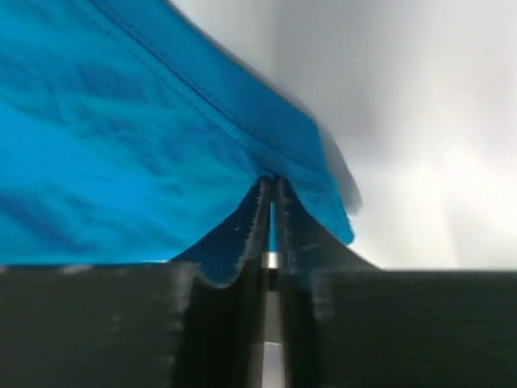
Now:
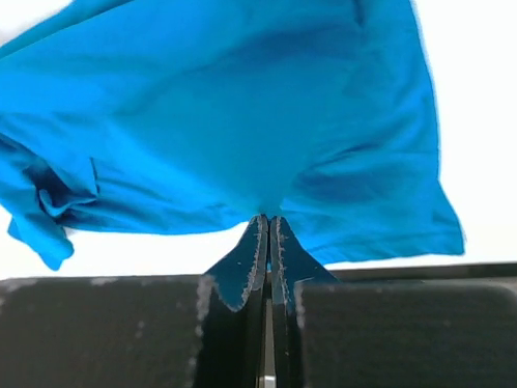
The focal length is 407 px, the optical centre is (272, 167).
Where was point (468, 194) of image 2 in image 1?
[515, 247]
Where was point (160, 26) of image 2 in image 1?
out of view
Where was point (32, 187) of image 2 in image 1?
out of view
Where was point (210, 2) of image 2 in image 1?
out of view
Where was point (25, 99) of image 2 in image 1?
out of view
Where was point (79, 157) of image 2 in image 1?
out of view
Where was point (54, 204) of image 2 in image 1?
out of view
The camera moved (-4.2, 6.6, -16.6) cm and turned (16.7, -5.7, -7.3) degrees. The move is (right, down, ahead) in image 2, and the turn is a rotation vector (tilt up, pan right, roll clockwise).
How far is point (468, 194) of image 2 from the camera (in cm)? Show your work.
Same point in image 1: (515, 247)
Lens distortion: small
Corrected for the turn = (515, 247) rotated by (-16.7, 5.7, 7.3) degrees = (587, 435)
Disparity in y = 435 - 194 = 241 px
Pixels from centre = 435 - 167 = 268 px
Depth = (focal length * move down - pixels from centre * move ahead) / disparity = (407 * 6.6 - 268 * (-16.6)) / 241 = (2686.2 - (-4448.8)) / 241 = 7135 / 241 = 29.6 cm
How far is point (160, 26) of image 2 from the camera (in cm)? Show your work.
Same point in image 1: out of view, so can't triangulate
Depth by eye ≈ 32.6 cm
